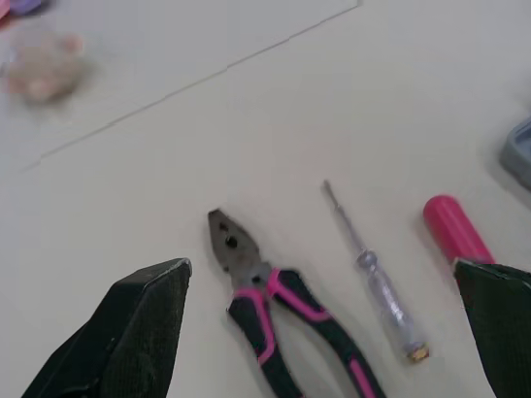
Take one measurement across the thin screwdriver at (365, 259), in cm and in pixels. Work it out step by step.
Real size ≈ 13.2 cm
Edge pixels: (323, 185), (421, 359)
Apparent size = √((421 - 323)² + (359 - 185)²) = 200 px
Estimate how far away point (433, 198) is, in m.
0.254
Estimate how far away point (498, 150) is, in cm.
28.8
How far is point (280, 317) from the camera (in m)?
0.228
